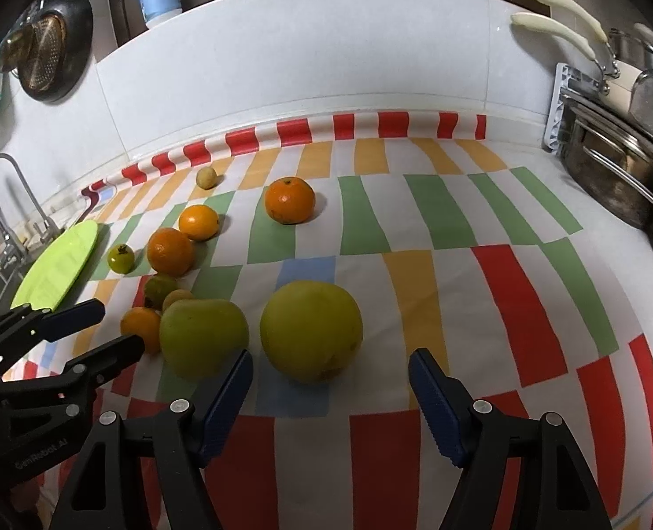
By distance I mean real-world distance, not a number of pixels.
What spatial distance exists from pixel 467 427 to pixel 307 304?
0.247 feet

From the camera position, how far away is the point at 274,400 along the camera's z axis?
12.7cm

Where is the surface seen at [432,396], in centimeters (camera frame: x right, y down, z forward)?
(3.7, 4.5, 8.1)

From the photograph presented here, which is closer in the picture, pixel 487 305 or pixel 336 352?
pixel 336 352

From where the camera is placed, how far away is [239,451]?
0.108 meters

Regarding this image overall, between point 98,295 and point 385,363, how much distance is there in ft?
0.880

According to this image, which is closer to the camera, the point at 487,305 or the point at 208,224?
the point at 487,305

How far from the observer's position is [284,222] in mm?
221

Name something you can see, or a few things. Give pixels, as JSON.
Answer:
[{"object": "sink tap", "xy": [9, 236]}]

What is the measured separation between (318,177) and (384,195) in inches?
3.05

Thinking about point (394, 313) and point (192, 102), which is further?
point (192, 102)

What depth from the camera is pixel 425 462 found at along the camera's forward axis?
0.095 meters

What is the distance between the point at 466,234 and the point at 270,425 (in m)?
0.192

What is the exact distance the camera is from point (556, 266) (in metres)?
0.160

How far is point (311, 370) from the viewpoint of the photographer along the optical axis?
0.349 ft

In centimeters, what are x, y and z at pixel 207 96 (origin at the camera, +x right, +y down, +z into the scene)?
(-17.1, -24.4, 30.9)

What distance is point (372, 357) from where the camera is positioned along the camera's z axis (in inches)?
5.46

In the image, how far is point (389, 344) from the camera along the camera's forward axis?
0.468ft
